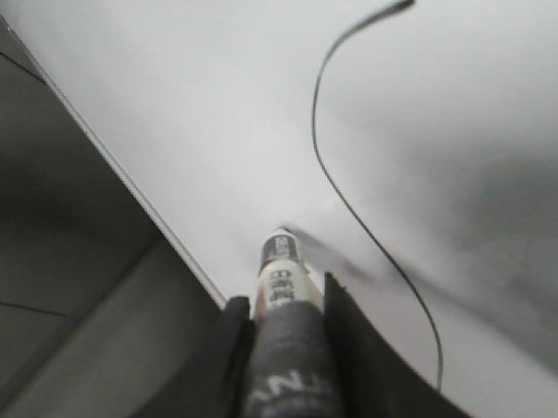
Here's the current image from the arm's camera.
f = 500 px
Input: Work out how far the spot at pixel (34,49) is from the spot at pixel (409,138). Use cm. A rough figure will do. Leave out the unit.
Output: 50
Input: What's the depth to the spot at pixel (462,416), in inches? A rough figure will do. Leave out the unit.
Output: 3
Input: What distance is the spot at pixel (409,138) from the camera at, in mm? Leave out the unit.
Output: 119
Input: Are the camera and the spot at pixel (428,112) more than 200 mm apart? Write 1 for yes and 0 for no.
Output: 0
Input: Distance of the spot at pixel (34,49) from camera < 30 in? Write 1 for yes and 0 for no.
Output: 1
